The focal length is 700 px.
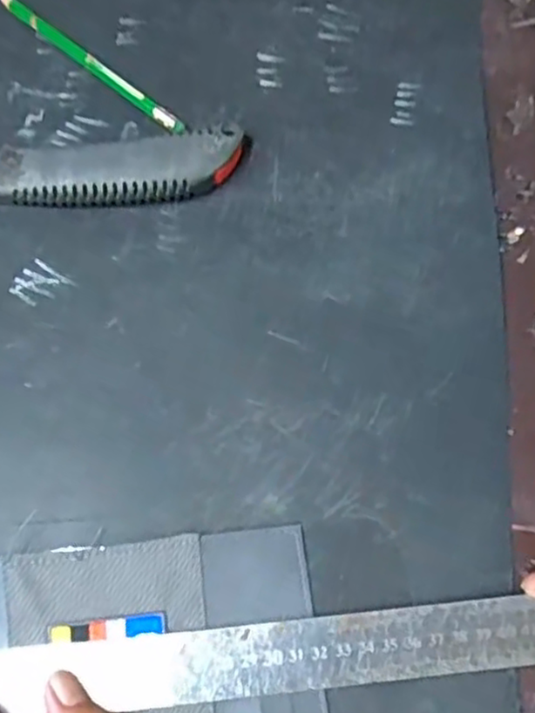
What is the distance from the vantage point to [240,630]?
0.29 metres

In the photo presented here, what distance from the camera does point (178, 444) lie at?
0.32m

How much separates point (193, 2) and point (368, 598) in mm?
343

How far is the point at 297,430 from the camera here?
0.32 meters

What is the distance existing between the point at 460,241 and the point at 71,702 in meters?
0.28

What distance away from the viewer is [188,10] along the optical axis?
413mm

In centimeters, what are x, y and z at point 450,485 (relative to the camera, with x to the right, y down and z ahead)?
(8.4, 6.0, 32.0)

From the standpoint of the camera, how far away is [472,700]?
28.7cm

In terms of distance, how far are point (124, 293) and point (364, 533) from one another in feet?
0.54

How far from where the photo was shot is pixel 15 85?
1.275ft

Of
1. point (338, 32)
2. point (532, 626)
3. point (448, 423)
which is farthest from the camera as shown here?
point (338, 32)

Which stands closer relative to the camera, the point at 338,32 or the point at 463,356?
the point at 463,356

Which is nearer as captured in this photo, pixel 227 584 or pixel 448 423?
pixel 227 584

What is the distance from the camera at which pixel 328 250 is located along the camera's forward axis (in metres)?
0.35

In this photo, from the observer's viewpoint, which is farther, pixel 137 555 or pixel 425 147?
pixel 425 147

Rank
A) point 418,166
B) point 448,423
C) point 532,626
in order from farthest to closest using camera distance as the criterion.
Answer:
point 418,166, point 448,423, point 532,626

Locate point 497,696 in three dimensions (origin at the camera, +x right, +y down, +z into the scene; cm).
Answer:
(9.7, 14.3, 28.8)

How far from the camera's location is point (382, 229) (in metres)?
0.36

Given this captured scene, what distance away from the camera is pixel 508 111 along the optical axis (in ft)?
1.29

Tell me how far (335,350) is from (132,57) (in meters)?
0.20

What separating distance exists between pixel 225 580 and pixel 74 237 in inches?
7.33

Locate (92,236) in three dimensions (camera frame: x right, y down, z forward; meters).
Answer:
(-0.089, -0.061, 0.356)

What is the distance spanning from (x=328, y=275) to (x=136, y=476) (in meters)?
0.14
